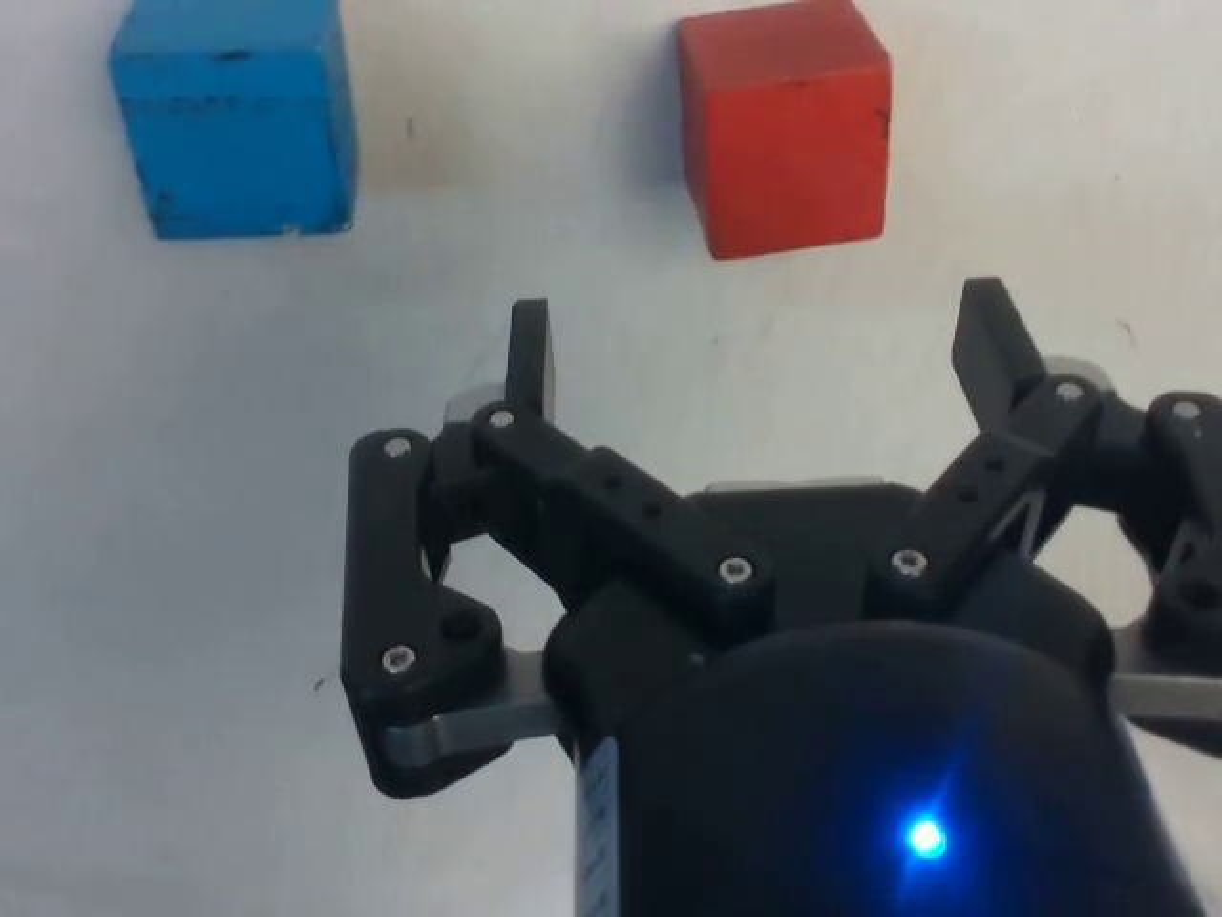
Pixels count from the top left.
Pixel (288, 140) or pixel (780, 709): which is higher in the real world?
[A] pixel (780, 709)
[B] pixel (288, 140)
[A] pixel (780, 709)
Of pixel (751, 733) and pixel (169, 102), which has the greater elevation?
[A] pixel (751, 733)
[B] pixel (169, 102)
[A] pixel (751, 733)
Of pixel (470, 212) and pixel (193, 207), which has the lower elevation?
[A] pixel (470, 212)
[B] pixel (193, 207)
[A] pixel (470, 212)
